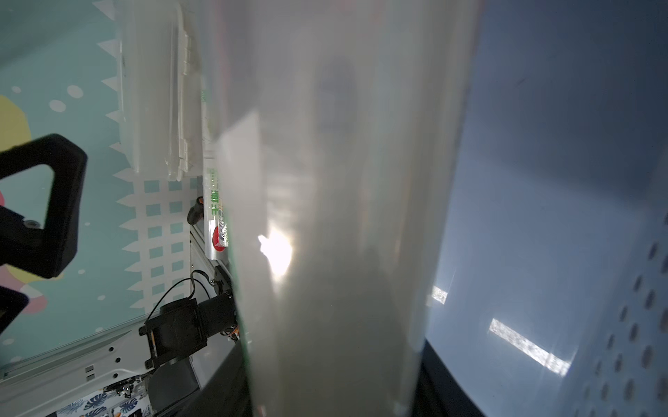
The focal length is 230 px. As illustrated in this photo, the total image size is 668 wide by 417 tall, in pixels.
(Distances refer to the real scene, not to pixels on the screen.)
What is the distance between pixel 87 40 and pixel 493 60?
66.2 centimetres

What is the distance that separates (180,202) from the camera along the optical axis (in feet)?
2.026

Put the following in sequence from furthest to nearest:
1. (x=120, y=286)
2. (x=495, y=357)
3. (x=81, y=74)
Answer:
1. (x=120, y=286)
2. (x=81, y=74)
3. (x=495, y=357)

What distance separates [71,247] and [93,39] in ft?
1.720

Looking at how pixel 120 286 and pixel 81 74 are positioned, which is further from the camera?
pixel 120 286

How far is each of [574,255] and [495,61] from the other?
11.6cm

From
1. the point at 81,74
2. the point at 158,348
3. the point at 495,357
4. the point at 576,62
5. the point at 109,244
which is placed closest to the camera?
the point at 576,62

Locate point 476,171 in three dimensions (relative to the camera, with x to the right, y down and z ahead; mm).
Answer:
(97, -24, 162)

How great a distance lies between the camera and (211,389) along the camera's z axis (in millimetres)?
71

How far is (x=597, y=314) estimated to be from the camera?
133 millimetres

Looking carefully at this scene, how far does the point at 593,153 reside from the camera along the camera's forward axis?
0.408ft

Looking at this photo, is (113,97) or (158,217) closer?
(113,97)

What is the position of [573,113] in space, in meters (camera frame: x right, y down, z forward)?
(0.128, -0.048, 0.127)

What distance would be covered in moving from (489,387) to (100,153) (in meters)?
0.714

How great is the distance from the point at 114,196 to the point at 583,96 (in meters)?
0.739

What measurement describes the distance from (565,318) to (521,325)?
23 millimetres

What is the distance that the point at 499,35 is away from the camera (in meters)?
0.143

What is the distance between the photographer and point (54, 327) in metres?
0.522

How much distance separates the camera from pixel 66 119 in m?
0.432

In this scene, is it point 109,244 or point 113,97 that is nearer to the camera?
point 113,97

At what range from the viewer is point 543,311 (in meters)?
0.148

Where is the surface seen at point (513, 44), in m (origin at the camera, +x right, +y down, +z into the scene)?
(0.107, -0.091, 0.139)

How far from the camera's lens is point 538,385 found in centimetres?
15.5
